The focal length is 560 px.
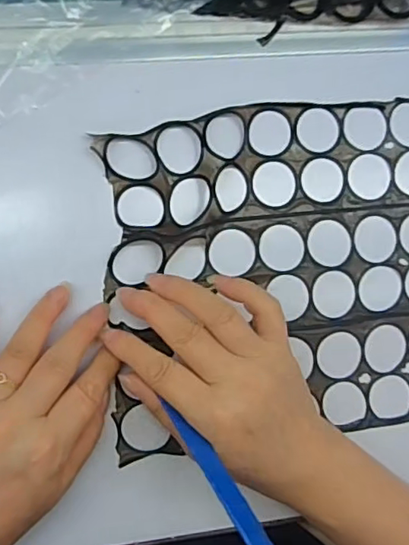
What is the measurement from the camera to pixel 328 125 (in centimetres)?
38.8

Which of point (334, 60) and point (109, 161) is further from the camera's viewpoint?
point (334, 60)

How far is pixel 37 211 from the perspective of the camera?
1.099 feet

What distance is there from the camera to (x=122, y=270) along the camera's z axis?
34.4 centimetres

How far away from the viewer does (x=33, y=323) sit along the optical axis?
0.309 metres

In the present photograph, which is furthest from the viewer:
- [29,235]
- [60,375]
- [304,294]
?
[304,294]

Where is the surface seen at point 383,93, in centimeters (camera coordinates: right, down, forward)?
(11.6, -11.7, 39.9)

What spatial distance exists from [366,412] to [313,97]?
20.9cm

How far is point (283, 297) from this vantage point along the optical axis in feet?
1.215

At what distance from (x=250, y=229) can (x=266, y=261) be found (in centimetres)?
2.2

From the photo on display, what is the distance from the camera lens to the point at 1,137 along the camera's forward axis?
1.082 ft

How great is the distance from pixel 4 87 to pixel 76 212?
9.5 centimetres

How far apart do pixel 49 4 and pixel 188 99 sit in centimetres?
11.7

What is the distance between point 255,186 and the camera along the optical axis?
0.374 m

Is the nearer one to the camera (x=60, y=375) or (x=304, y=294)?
(x=60, y=375)

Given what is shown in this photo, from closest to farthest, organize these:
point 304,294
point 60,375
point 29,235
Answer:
1. point 60,375
2. point 29,235
3. point 304,294

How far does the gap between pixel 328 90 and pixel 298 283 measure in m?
0.128

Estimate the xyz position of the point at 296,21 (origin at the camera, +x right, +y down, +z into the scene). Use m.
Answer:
(0.058, -0.161, 0.388)

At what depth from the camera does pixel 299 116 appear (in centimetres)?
38.4

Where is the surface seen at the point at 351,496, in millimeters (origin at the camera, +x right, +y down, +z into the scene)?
(81, 125, 317)

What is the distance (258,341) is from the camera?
0.312 metres

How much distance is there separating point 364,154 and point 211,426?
21.3 cm
